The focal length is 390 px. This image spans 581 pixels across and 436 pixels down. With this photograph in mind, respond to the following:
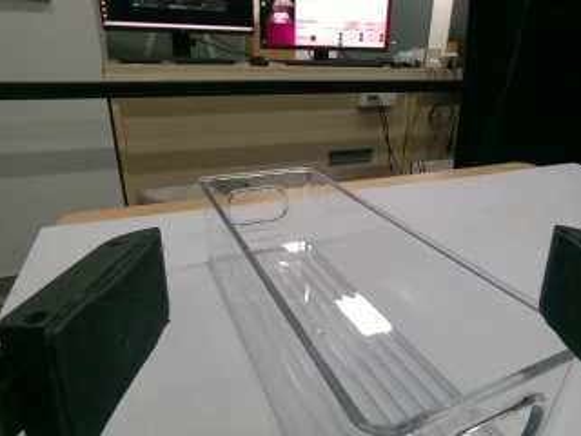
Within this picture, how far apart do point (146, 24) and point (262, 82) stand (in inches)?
31.76

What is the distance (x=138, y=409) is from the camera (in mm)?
201

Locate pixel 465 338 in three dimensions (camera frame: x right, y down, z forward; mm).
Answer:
(90, 62, 196)

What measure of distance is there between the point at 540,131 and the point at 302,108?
0.88 metres

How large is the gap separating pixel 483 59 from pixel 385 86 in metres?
0.49

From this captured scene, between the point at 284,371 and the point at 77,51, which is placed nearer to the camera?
the point at 284,371

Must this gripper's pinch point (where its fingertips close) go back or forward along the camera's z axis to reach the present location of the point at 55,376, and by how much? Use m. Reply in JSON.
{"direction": "back", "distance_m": 0.055}

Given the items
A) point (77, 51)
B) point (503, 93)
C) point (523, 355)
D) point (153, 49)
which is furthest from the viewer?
point (153, 49)

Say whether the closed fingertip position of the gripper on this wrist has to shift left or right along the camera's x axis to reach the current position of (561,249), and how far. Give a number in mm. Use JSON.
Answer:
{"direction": "right", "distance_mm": 44}

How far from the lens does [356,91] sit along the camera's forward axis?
49.47 inches

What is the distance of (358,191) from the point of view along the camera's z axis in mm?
522

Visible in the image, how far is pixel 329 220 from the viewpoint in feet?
1.05

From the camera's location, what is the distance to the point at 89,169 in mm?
1343

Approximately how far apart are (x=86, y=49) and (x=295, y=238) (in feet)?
3.88

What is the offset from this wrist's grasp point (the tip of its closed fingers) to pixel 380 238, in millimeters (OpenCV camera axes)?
(42, 7, 141)

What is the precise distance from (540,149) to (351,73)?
754 millimetres

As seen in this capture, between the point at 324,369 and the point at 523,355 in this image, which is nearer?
the point at 324,369

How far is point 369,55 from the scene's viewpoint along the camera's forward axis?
2107 mm

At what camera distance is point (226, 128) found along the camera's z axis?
1.49m

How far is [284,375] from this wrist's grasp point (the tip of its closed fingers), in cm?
9.1

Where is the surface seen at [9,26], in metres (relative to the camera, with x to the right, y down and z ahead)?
(-0.785, -0.538, 1.134)

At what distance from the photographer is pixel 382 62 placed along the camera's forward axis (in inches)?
71.29

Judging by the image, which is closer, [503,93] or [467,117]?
[503,93]

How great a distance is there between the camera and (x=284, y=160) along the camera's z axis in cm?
163.2

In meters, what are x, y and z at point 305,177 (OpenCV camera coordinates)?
(0.014, -0.035, 0.341)

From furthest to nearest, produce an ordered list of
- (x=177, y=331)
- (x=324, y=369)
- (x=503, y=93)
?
1. (x=503, y=93)
2. (x=177, y=331)
3. (x=324, y=369)

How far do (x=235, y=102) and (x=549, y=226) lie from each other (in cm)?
123.8
